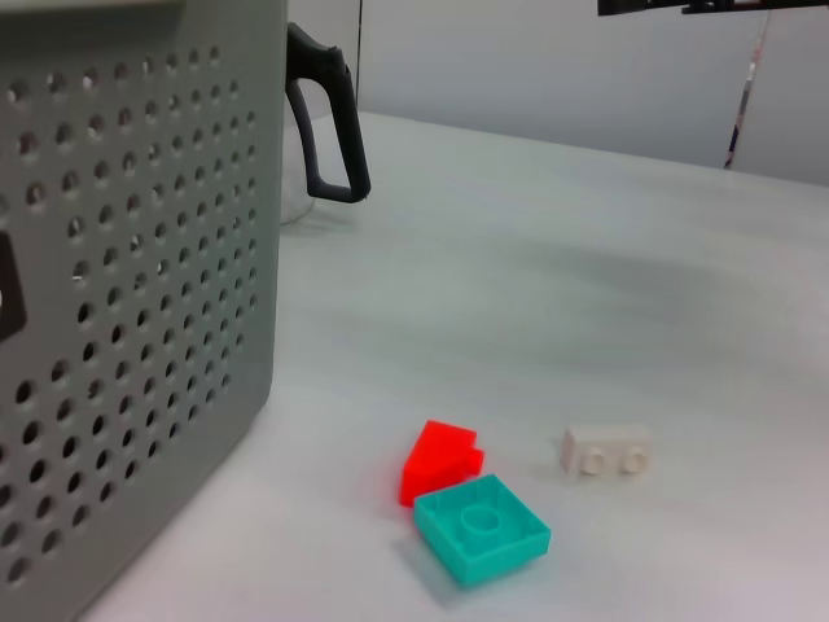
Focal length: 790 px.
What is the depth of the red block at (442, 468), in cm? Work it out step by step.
Physical size ≈ 2.4 cm
Edges: (407, 460), (470, 476)
Size in the image = sqrt((470 - 407)^2 + (476 - 460)^2) = 65 px
Distance = focal length * physical size / size in the image = 790 * 2.4 / 65 = 29.2 cm
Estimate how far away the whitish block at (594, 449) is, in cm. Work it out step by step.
Physical size ≈ 3.2 cm
Edges: (561, 451), (650, 448)
Size in the image = sqrt((650 - 561)^2 + (451 - 448)^2) = 89 px
Distance = focal length * physical size / size in the image = 790 * 3.2 / 89 = 28.4 cm
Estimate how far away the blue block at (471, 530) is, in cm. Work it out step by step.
Physical size ≈ 3.3 cm
Edges: (433, 549), (524, 504)
Size in the image = sqrt((524 - 433)^2 + (549 - 504)^2) = 102 px
Distance = focal length * physical size / size in the image = 790 * 3.3 / 102 = 25.6 cm
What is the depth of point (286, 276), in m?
0.44
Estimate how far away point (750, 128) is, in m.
0.77
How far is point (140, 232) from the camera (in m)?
0.20
